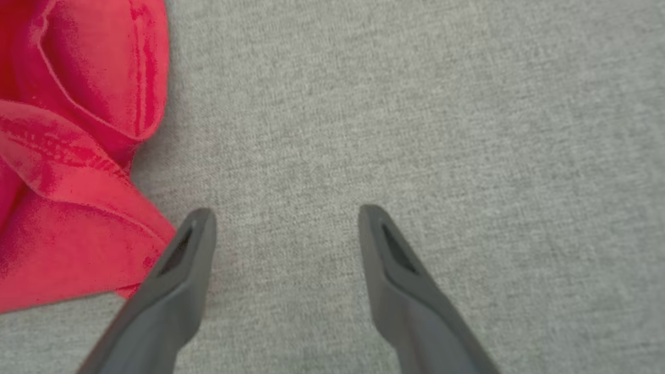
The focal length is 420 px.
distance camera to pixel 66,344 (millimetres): 132
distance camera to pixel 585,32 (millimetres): 146
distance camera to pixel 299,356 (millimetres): 125
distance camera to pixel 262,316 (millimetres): 129
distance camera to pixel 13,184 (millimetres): 124
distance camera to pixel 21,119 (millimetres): 107
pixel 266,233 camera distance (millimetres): 137
